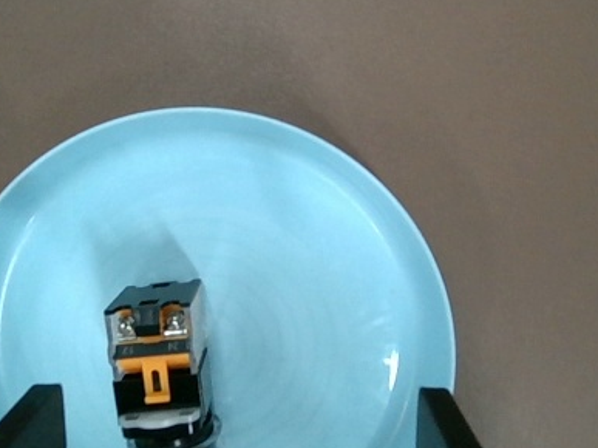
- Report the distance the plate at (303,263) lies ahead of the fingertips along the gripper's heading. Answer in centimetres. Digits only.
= 6.6
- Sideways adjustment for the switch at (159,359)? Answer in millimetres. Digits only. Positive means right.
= -29
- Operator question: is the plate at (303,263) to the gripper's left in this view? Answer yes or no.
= No
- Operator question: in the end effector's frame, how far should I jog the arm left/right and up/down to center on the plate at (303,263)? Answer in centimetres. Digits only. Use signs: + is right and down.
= [2.0, -3.0]
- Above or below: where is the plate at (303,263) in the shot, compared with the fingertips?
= Above
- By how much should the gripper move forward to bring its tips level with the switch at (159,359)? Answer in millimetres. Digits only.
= 35
